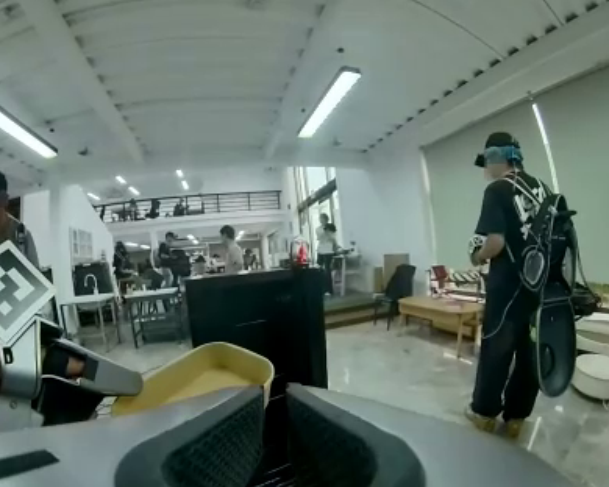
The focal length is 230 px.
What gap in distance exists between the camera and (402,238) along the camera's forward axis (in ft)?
12.405

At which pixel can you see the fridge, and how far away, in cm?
(255, 309), 74.0 cm

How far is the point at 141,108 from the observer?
81.87 inches

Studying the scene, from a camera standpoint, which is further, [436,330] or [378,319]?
[378,319]

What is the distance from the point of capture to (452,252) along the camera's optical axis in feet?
10.185

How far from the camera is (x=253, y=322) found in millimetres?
738

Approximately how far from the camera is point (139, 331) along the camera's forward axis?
284.1cm

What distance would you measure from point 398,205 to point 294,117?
6.928 feet

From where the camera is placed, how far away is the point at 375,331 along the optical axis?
2.974 meters

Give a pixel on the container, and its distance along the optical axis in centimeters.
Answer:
(192, 375), 24.3 centimeters

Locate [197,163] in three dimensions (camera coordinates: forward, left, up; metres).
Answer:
(3.351, 1.609, 1.277)

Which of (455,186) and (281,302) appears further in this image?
(455,186)

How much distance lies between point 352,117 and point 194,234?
11.358 feet

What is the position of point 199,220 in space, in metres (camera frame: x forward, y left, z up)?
(4.384, 2.066, 0.482)

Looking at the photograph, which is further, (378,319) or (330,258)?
(330,258)

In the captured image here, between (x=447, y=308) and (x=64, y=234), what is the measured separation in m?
5.206

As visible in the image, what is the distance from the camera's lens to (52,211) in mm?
2396

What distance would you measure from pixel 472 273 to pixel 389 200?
1971mm

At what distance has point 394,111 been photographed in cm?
305.8
